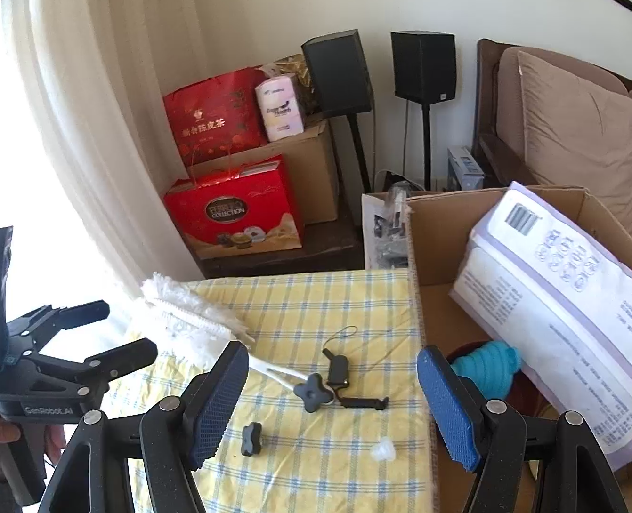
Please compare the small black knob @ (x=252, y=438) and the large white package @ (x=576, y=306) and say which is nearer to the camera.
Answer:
The large white package is closer to the camera.
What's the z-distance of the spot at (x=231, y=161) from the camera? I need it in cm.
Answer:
The spot at (x=231, y=161) sits about 68.6 centimetres away.
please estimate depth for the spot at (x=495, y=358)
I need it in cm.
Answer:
About 21.3 centimetres.
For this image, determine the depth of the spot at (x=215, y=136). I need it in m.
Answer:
About 0.648 metres.
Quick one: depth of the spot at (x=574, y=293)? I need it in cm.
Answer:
Roughly 17.0 centimetres.
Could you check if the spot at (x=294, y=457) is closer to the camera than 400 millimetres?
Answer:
Yes.
